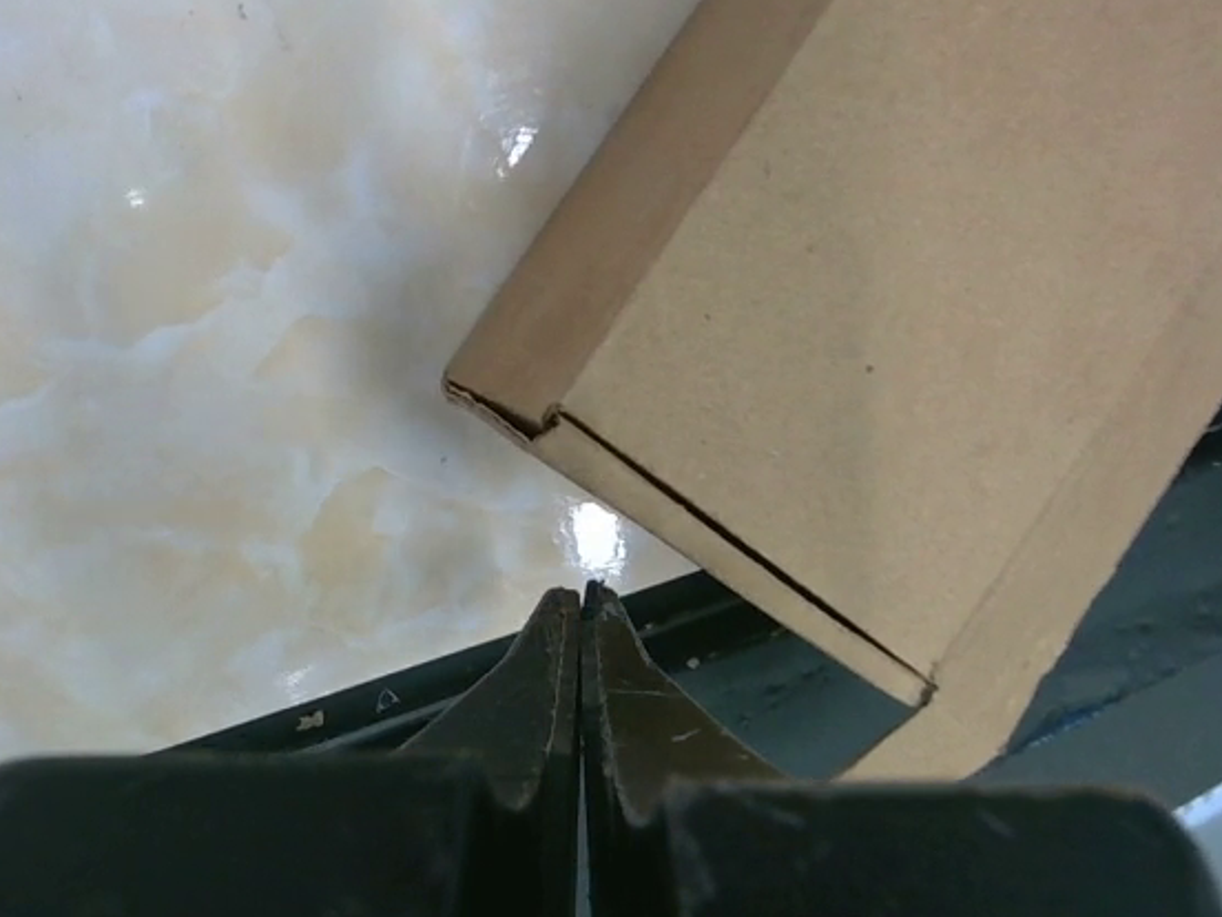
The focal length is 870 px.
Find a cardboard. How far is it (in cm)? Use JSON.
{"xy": [886, 313], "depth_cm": 12.9}
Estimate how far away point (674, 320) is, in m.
0.116
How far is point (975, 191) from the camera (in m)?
0.129
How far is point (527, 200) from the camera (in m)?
0.155
